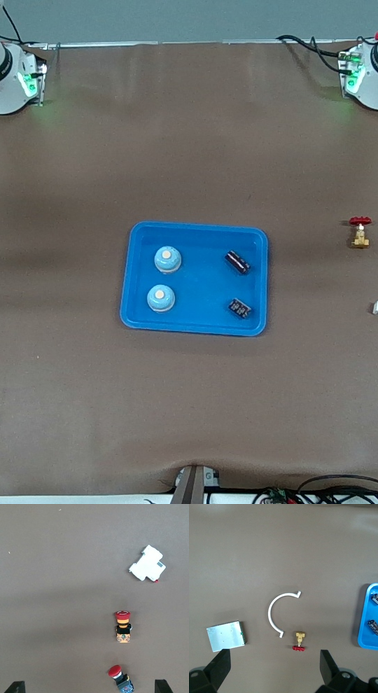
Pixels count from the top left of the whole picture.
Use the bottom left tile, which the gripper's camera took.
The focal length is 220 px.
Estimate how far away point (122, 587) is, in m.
0.562
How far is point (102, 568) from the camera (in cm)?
55.5
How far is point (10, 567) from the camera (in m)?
0.561
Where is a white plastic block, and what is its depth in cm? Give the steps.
Position in the image: (146, 563)
Opposite edges: (139, 579), (160, 552)
Size in the image = √((160 − 139)² + (579 − 552)²) = 34 px
True size ≈ 7.9 cm
Distance = focal length × true size / size in the image = 220 × 7.9 / 34 = 51.1 cm
